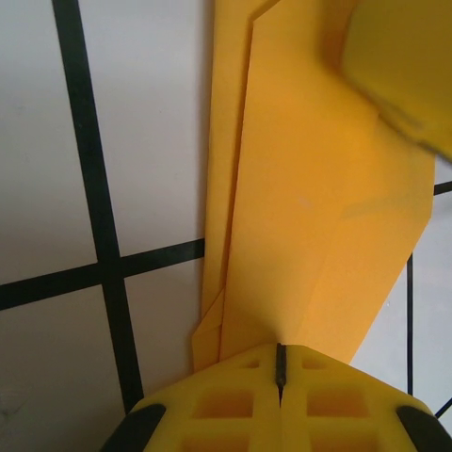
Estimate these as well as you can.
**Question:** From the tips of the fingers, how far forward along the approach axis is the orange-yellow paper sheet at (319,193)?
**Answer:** 2.2 cm

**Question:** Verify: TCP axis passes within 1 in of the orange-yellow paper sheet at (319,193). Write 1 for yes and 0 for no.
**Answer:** 0

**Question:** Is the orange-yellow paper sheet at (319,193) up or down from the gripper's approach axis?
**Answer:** up

